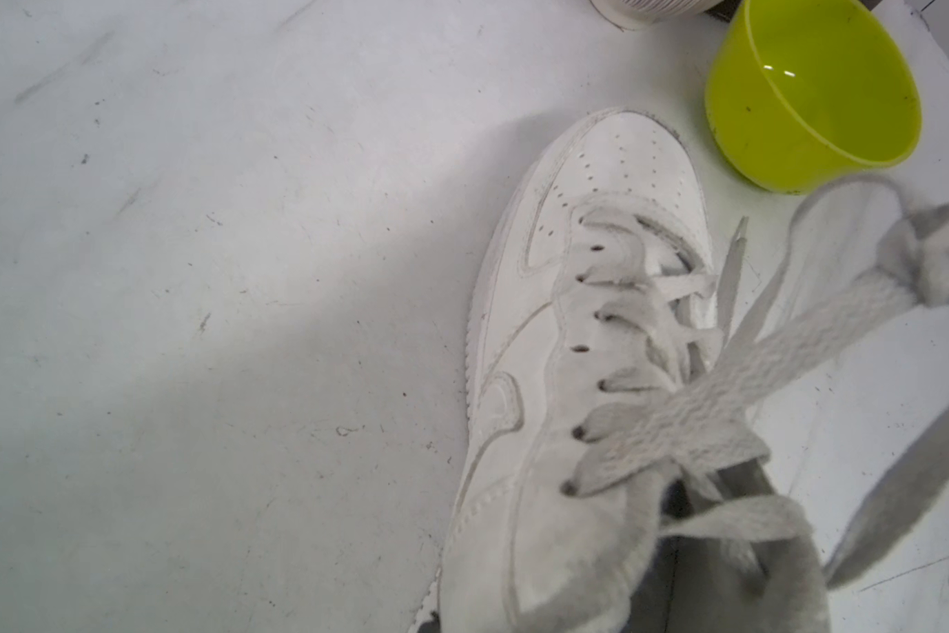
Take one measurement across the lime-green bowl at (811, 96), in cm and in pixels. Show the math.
True size ≈ 10.8 cm
Opposite edges: (707, 105), (896, 46)
Size in pixels = √((896 − 707)² + (105 − 46)²) = 198 px
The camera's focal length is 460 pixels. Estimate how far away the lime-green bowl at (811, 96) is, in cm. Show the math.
Depth = focal length × true size / size in pixels = 460 × 10.8 / 198 = 25.1 cm
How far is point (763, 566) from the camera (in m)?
0.083
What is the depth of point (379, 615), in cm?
15.6
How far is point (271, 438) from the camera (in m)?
0.160
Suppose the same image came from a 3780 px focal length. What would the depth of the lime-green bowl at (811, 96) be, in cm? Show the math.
Depth = focal length × true size / size in pixels = 3780 × 10.8 / 198 = 206.2 cm
